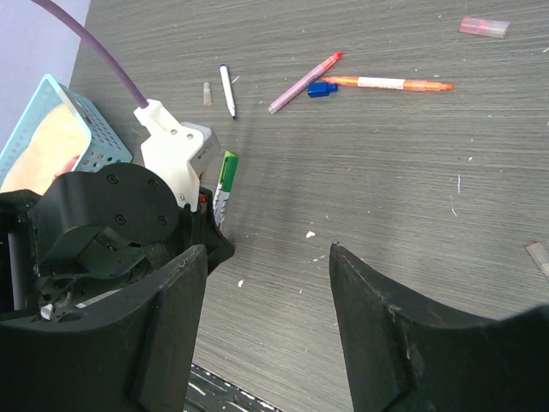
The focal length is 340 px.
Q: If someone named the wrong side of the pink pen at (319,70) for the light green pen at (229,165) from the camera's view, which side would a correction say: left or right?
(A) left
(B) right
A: A
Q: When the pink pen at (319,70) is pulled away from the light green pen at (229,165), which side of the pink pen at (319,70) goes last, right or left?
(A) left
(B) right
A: A
